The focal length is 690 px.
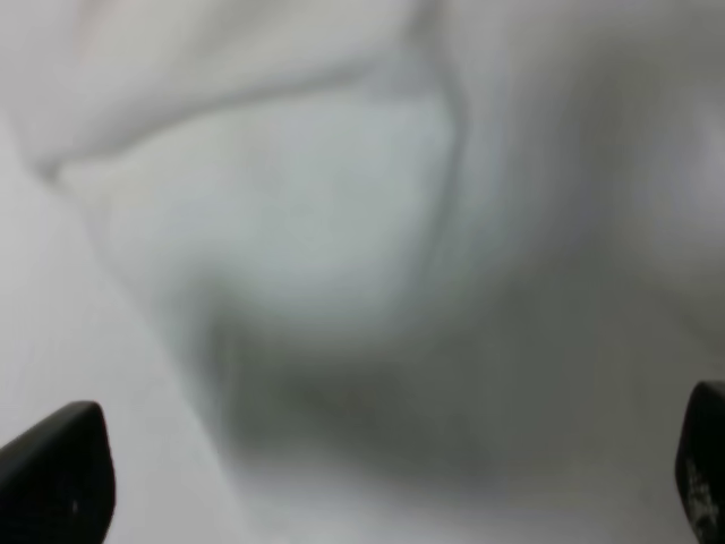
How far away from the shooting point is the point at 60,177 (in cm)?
18.9

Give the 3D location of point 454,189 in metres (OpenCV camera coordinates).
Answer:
(0.028, -0.023, 0.204)

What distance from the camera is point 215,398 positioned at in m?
0.202

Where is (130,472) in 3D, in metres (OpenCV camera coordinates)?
(-0.068, 0.060, 0.206)

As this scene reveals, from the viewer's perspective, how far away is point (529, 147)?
0.671ft

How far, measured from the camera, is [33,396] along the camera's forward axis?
0.648ft

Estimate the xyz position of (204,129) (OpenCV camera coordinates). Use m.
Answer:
(-0.044, -0.039, 0.194)

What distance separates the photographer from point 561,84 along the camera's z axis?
0.203 meters

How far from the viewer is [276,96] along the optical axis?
7.74 inches

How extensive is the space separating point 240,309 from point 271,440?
40 mm

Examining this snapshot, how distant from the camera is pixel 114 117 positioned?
19.0cm

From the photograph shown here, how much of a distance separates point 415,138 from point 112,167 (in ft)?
0.280

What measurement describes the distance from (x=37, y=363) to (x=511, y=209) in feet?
0.470

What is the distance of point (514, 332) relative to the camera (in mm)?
210

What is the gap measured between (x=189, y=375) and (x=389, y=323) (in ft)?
0.198

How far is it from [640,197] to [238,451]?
14.2 cm

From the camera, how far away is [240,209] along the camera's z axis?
20.0cm

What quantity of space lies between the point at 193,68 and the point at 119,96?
0.070ft
